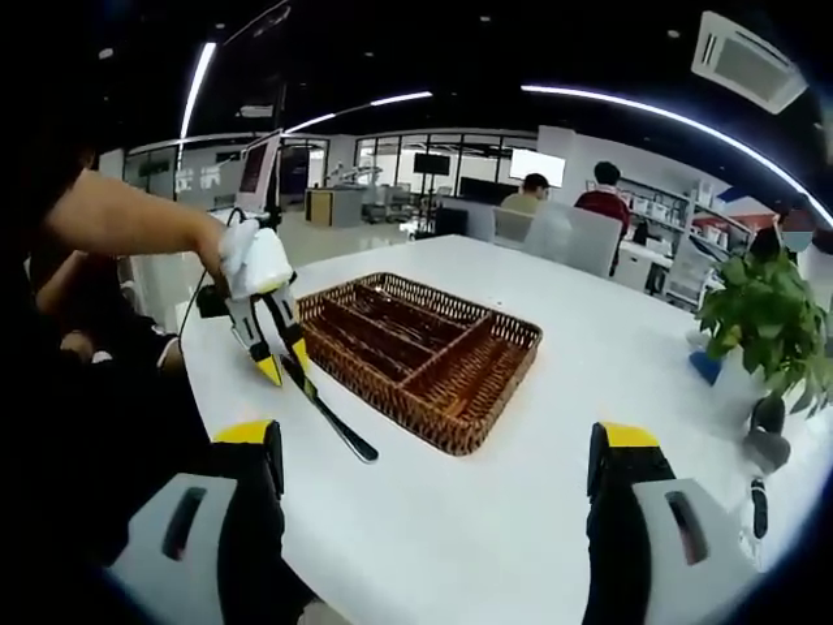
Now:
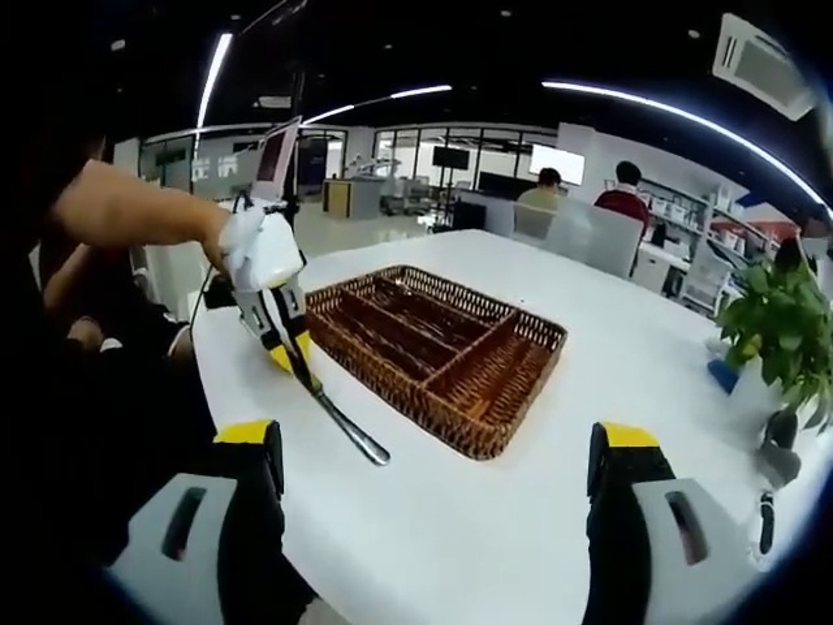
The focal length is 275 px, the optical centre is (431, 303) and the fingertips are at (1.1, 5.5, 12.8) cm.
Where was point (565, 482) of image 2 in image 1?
[545, 476]
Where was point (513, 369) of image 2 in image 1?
[489, 368]
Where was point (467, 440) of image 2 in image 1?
[445, 437]
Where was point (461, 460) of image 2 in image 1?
[440, 456]
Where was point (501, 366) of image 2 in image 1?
[478, 366]
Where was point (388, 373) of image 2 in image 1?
[367, 375]
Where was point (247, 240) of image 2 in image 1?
[244, 246]
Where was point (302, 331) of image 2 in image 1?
[299, 338]
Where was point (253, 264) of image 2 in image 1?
[249, 269]
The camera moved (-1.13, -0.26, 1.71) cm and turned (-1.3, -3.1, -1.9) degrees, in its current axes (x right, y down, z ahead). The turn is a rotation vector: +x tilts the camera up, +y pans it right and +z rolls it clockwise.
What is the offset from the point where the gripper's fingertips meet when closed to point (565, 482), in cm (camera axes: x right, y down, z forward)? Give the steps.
Same point in image 1: (545, 476)
Lens distortion: too large to triangulate
Depth ≈ 21.1 cm
Right of the camera ≈ 13.6 cm
Down from the camera ≈ 18.2 cm
From the fingertips = (right, down, depth) − fingertips = (13.6, 18.2, 21.1) − (1.1, 5.5, 12.8) = (12.5, 12.7, 8.3) cm
Between the fingers? no
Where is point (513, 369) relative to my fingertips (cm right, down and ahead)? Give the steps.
Same point in image 1: (489, 368)
Lens distortion: too large to triangulate
Depth ≈ 36.6 cm
Right of the camera ≈ 11.5 cm
Down from the camera ≈ 9.2 cm
From the fingertips = (right, down, depth) − fingertips = (11.5, 9.2, 36.6) − (1.1, 5.5, 12.8) = (10.4, 3.7, 23.8) cm
Between the fingers? no
